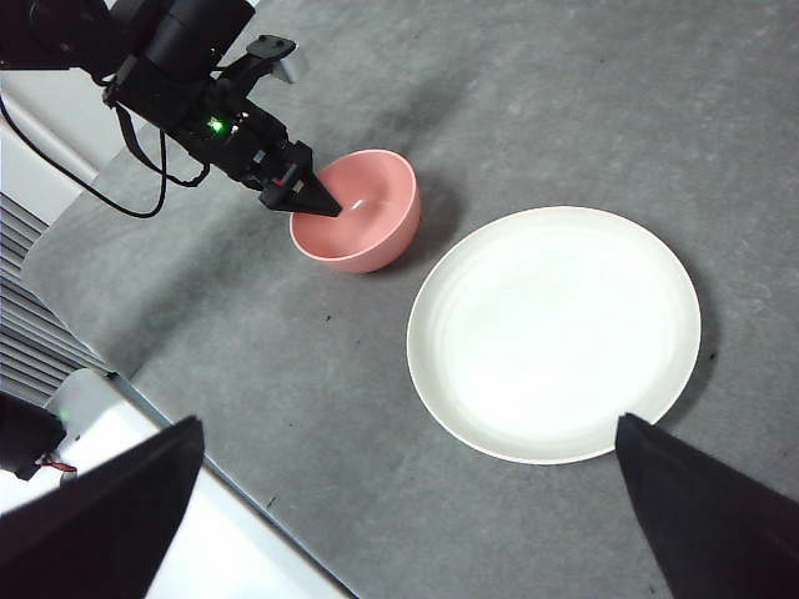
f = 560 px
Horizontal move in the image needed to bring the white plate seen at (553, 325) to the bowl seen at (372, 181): left.
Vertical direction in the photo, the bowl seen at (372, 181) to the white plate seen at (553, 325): down.
